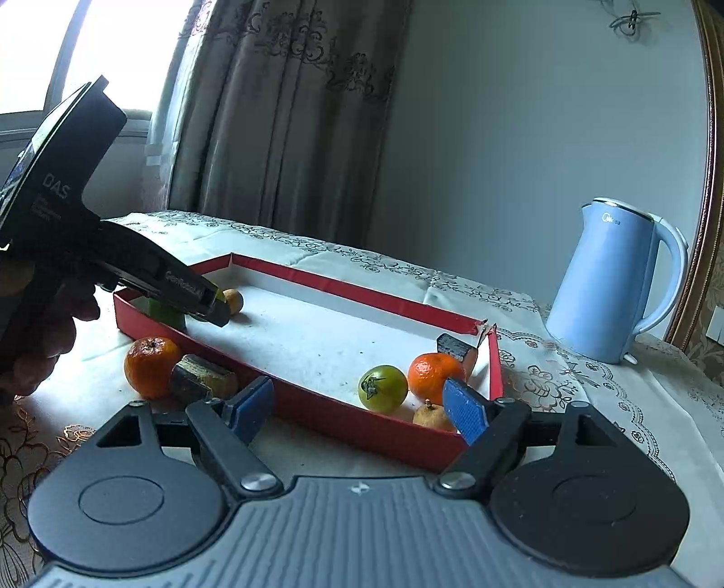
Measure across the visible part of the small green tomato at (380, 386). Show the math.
Actual size ~ 3.2 cm
Edge pixels: (366, 372), (399, 405)
Size in pixels = sqrt((399 - 366)**2 + (405 - 372)**2) = 47 px
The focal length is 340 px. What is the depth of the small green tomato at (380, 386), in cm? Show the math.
Distance = focal length * actual size / size in pixels = 340 * 3.2 / 47 = 23.1 cm
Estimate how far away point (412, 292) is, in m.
0.497
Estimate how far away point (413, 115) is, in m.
1.204
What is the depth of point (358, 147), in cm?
126.4
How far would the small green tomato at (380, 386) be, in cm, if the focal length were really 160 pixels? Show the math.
Distance = focal length * actual size / size in pixels = 160 * 3.2 / 47 = 10.9 cm
